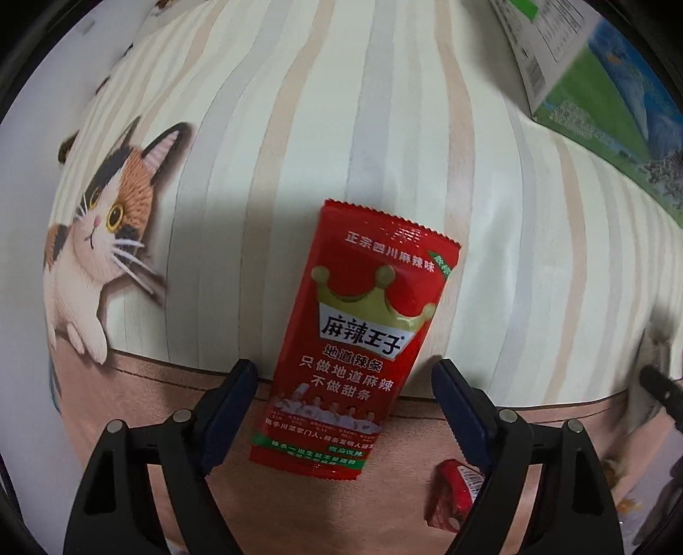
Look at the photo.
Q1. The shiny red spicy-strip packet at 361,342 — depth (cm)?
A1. 9.1 cm.

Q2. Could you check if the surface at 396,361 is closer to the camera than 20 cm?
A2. Yes.

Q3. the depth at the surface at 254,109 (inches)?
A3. 3.9 in.

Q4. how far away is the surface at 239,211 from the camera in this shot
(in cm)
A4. 10.0 cm.

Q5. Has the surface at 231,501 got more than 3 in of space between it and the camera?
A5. Yes.

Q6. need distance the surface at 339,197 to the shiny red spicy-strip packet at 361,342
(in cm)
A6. 5.6 cm.

